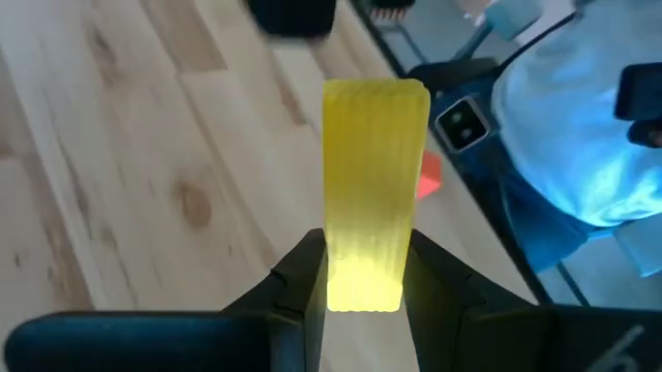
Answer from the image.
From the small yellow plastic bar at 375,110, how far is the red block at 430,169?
about 23.0 centimeters
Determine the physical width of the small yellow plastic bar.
about 2.3 centimeters
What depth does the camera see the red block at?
about 29.4 centimeters
